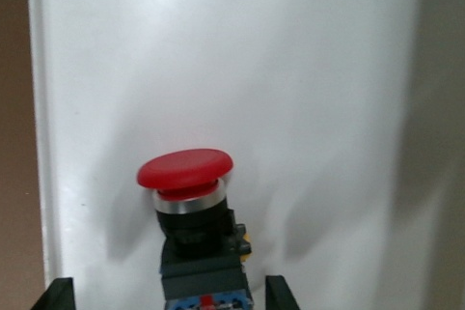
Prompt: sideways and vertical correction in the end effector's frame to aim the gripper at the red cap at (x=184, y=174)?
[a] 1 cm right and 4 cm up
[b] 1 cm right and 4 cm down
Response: [a]

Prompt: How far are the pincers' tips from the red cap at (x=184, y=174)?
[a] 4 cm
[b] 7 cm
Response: [b]

